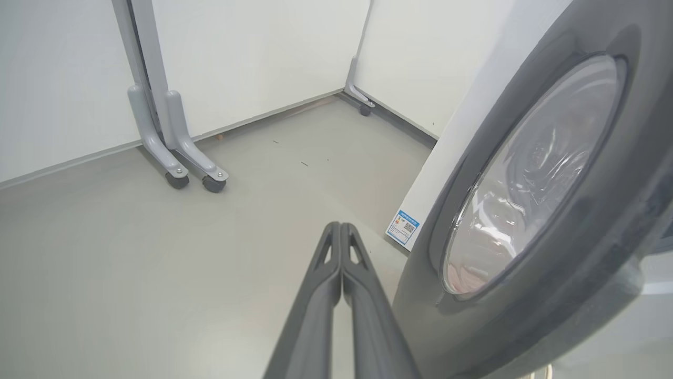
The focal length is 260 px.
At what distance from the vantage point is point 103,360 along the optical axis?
40.0cm

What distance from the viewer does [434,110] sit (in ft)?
3.275

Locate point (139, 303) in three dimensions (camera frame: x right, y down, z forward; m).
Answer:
(-0.368, 0.188, 0.460)

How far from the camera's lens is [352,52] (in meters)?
1.084

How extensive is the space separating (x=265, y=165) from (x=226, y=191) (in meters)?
0.155

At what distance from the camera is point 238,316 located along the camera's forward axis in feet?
1.651

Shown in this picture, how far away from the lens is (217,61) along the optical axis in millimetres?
711

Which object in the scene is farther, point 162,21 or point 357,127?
point 357,127

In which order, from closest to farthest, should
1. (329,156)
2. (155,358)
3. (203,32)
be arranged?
(155,358), (203,32), (329,156)

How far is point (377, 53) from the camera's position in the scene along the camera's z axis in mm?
1052

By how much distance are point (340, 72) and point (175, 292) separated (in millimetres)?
1026

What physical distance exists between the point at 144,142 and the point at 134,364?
551mm

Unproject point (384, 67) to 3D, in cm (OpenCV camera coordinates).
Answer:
(19.1, -56.0, 106.1)

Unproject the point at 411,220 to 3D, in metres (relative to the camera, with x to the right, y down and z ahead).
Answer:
(0.191, 0.049, 0.667)

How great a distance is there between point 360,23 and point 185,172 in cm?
87.0

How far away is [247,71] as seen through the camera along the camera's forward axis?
794mm

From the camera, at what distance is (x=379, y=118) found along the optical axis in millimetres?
1189

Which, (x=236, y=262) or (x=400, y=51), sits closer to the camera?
(x=236, y=262)

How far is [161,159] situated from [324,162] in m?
0.475

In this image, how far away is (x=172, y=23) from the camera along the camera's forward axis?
1.901 feet

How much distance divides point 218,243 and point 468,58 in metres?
0.949

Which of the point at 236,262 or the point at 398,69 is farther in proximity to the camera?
the point at 398,69

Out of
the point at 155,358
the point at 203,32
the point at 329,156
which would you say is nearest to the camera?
the point at 155,358
